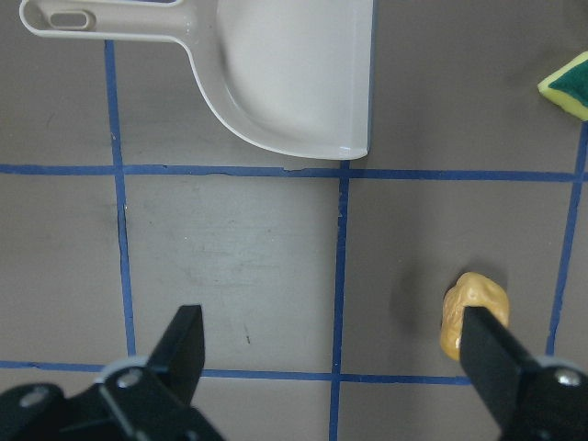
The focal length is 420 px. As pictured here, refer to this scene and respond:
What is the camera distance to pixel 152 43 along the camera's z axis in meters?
0.432

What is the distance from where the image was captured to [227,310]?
469 millimetres

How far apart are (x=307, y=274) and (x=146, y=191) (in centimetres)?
19.3

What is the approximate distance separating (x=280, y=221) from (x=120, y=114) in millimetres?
200

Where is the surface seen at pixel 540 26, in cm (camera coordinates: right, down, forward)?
(24.4, -19.4, 42.5)

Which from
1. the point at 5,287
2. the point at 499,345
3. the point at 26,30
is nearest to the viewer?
the point at 499,345

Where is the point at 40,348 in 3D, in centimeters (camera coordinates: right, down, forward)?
(-28.7, 14.4, 47.2)

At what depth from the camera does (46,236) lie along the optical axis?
457mm

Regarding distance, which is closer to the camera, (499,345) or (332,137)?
(499,345)

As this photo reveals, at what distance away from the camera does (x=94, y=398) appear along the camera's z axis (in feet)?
0.326

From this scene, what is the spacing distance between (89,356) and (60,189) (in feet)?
0.613

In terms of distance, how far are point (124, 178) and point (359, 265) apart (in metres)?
0.268

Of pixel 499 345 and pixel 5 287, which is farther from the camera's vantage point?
pixel 5 287

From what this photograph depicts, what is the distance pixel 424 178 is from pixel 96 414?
1.325ft

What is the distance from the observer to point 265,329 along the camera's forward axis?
472 mm

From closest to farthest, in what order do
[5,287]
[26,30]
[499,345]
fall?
1. [499,345]
2. [26,30]
3. [5,287]

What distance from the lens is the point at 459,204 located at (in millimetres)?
451

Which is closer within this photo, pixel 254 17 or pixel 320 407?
pixel 254 17

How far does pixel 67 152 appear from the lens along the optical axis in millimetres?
446

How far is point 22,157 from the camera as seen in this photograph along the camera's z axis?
17.55 inches

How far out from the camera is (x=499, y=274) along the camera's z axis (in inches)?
18.15

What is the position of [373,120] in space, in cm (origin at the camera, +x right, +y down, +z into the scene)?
(7.9, -10.2, 44.2)

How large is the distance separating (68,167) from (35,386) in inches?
15.99
